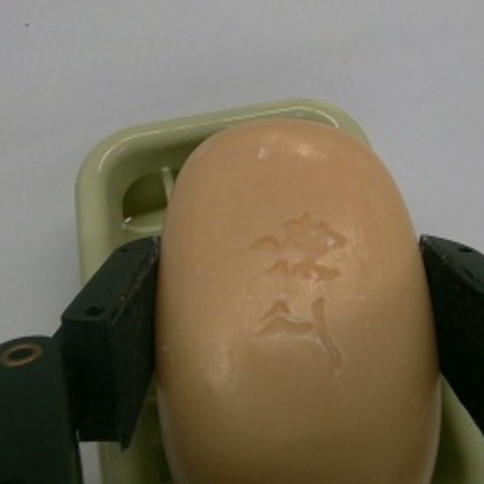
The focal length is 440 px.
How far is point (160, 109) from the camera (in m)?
0.169
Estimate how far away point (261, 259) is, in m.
0.079
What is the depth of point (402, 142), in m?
0.165
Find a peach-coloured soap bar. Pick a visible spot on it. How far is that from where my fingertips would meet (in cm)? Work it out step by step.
Where the fingertips would meet: pixel (281, 271), depth: about 11.4 cm
Peach-coloured soap bar: pixel (299, 374), depth: about 7.2 cm
Forward = object depth - fingertip depth = 7.2 - 11.4 = -4.2 cm
Right of the fingertips: about -0.1 cm
Down from the fingertips: about 1.4 cm
Total distance = sqrt(forward^2 + right^2 + down^2) = sqrt((-4.2)^2 + (-0.1)^2 + 1.4^2) = 4.4 cm
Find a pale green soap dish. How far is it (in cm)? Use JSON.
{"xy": [130, 170], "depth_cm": 12.8}
